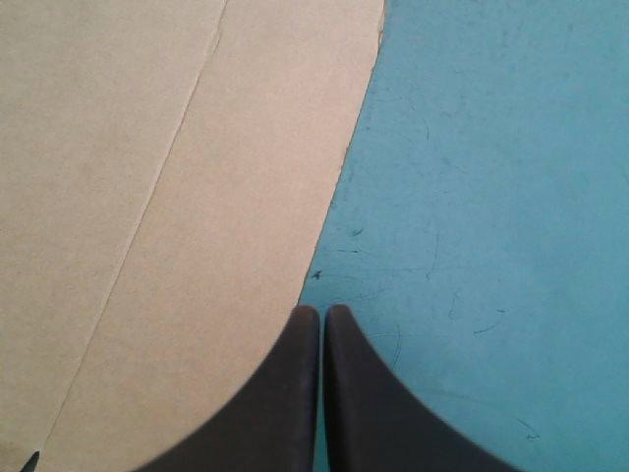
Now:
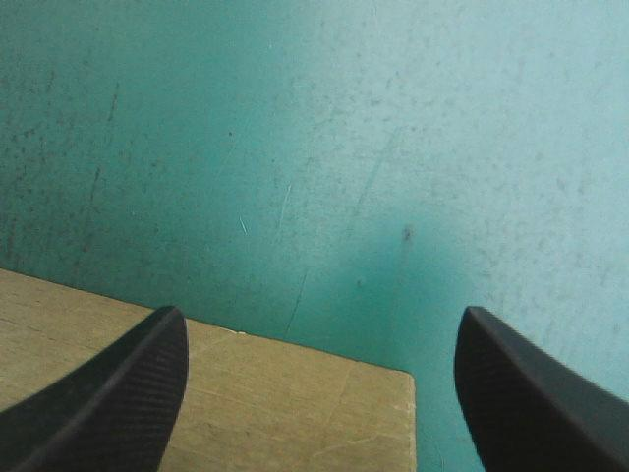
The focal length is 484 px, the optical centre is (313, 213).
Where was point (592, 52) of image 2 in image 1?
out of view
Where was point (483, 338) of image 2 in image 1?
on the gripper
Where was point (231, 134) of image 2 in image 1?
out of view
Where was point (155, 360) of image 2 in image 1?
on the gripper
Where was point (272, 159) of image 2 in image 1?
out of view
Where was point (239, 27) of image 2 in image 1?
out of view
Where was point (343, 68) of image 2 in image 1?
out of view
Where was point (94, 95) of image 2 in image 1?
out of view
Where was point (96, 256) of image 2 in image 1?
out of view
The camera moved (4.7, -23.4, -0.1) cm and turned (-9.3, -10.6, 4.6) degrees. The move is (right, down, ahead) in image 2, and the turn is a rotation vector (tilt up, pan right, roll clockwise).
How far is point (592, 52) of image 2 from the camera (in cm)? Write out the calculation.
Match in image 1: out of view, so can't triangulate
Depth ≈ 25.2 cm
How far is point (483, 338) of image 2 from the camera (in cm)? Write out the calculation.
Match in image 1: it moves with the camera, so can't triangulate
Depth ≈ 10.3 cm
